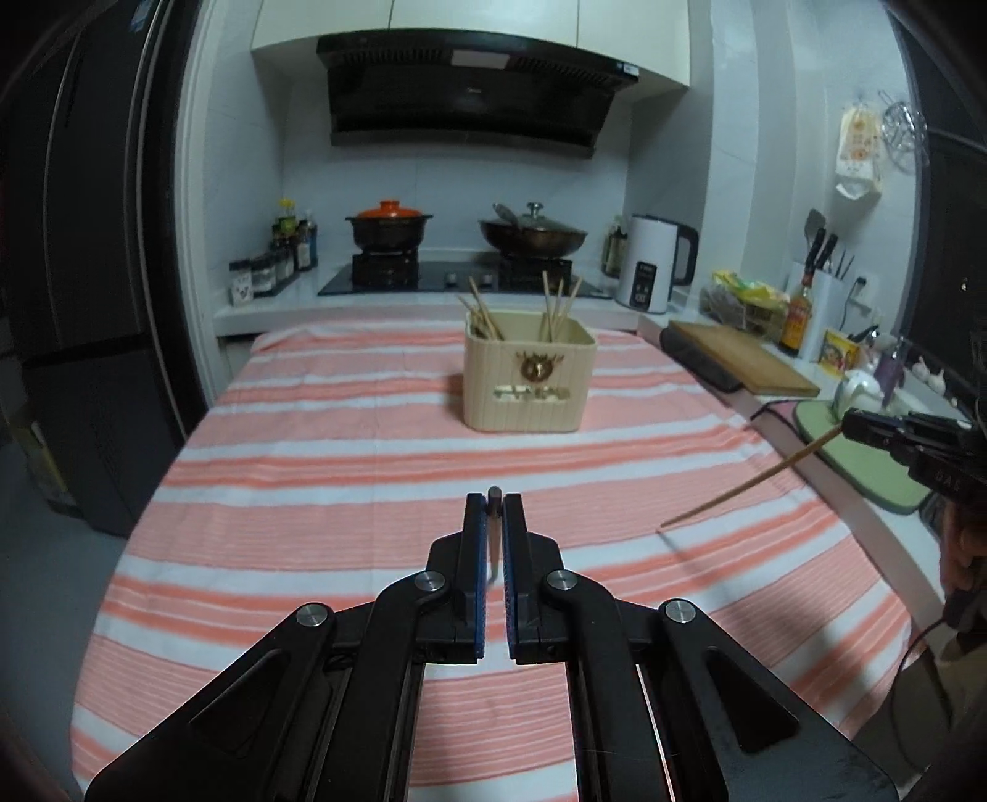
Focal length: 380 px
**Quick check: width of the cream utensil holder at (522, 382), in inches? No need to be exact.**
Around 6 in.

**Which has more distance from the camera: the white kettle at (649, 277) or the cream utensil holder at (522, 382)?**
The white kettle.

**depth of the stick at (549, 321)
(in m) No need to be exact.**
Around 0.55 m.

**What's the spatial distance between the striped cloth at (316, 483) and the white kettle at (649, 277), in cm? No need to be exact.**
Around 84 cm.

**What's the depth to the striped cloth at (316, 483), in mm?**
Around 382 mm.

